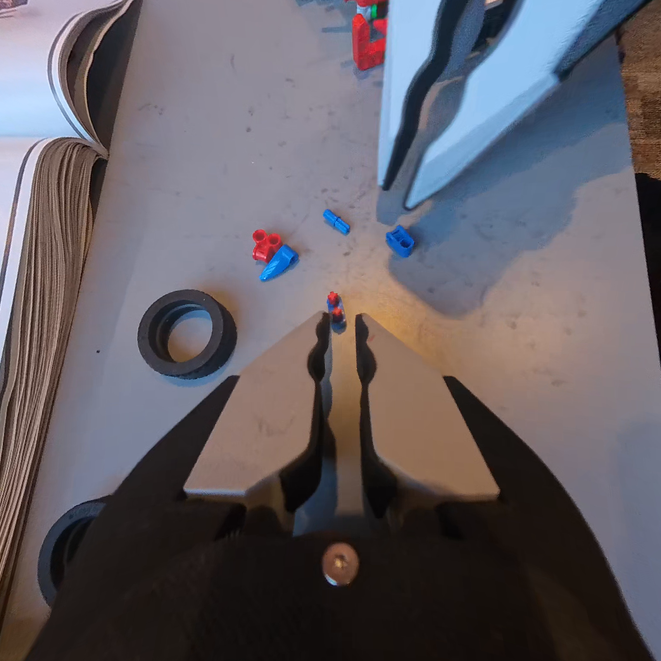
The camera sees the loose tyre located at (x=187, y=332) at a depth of 6.5 inches.
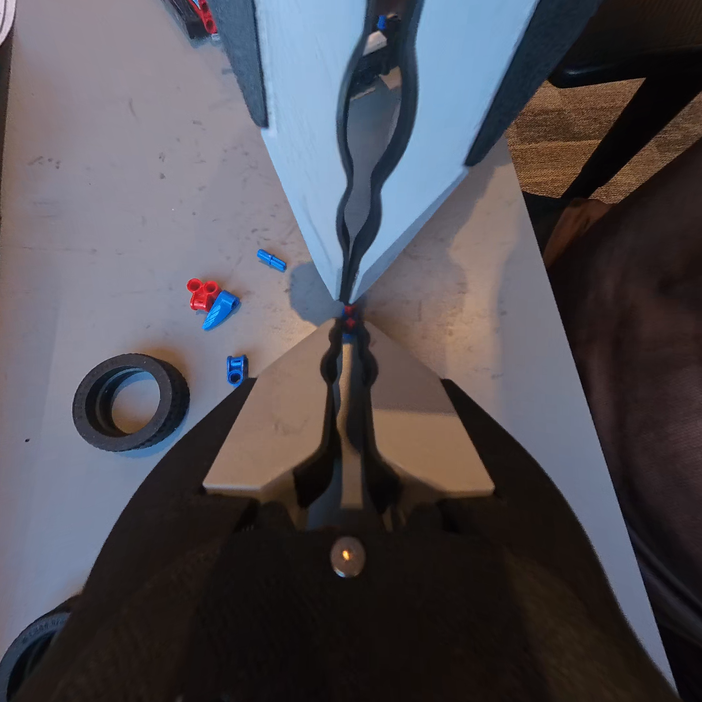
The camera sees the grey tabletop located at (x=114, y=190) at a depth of 6.6 inches.
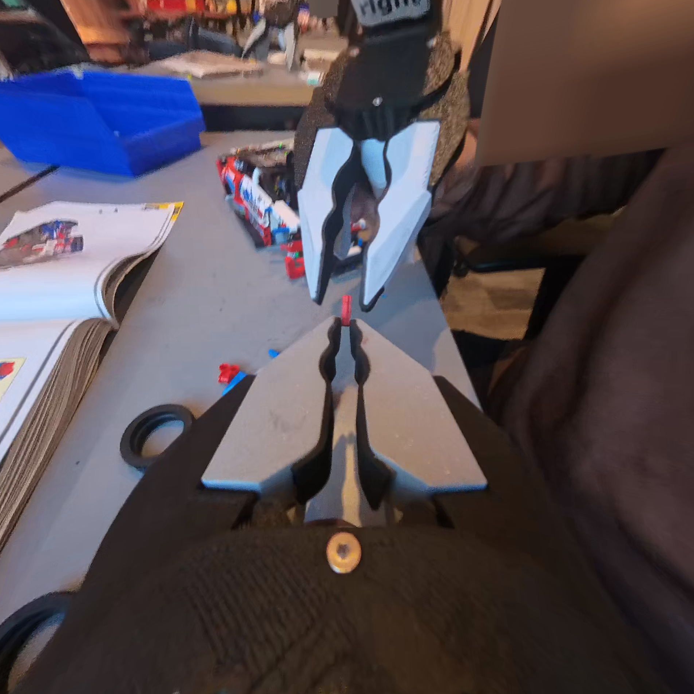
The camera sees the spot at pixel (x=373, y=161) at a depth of 7.4 inches.
